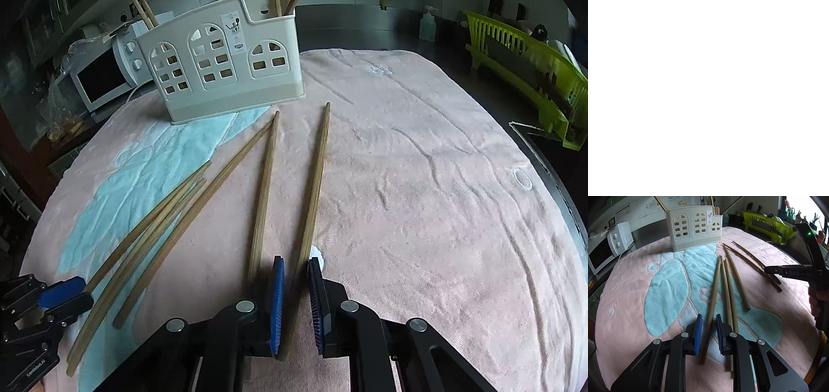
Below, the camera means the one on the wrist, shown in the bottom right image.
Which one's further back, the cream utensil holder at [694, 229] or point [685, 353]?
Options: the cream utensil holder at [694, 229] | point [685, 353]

the cream utensil holder at [694, 229]

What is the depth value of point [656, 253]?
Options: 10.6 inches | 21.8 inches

10.6 inches

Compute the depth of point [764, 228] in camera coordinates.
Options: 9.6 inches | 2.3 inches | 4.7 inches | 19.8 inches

19.8 inches

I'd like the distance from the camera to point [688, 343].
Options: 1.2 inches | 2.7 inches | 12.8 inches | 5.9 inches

2.7 inches

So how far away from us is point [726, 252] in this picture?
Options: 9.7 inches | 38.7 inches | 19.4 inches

9.7 inches

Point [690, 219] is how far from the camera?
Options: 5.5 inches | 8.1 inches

8.1 inches

